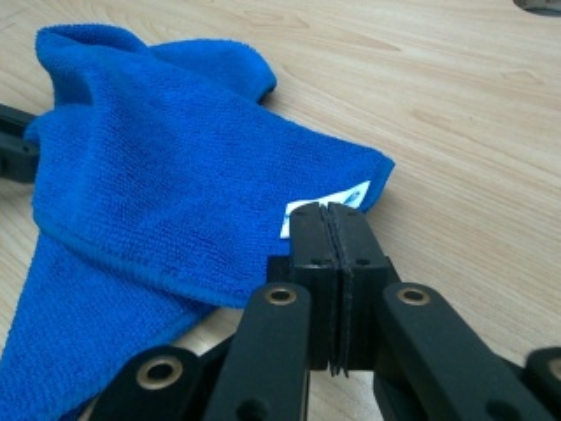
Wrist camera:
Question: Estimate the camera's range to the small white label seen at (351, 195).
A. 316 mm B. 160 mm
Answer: B

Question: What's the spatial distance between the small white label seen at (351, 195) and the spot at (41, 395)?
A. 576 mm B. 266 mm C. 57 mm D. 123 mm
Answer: D

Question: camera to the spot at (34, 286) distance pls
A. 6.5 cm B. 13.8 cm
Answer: B

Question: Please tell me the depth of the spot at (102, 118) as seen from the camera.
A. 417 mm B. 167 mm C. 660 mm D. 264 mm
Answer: B

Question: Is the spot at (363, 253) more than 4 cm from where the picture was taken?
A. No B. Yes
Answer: B

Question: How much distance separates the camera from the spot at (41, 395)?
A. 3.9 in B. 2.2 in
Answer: A

